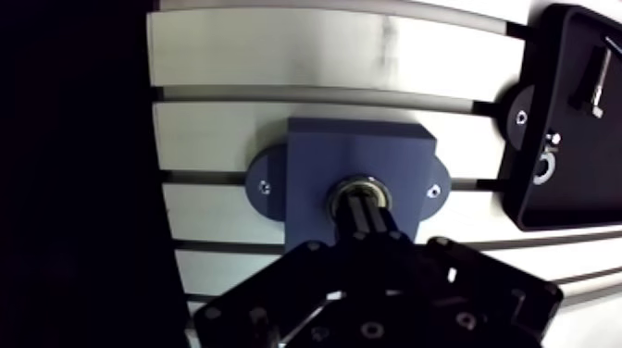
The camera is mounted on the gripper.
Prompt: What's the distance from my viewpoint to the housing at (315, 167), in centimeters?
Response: 17.4 centimeters

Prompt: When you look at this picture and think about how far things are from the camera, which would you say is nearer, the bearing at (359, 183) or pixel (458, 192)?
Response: the bearing at (359, 183)

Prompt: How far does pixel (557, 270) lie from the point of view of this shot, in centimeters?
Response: 24.9 centimeters

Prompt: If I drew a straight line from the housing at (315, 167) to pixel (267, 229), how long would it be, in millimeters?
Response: 64 millimeters

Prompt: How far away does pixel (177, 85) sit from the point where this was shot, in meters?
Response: 0.186 meters

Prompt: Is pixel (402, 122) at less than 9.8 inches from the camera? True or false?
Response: true

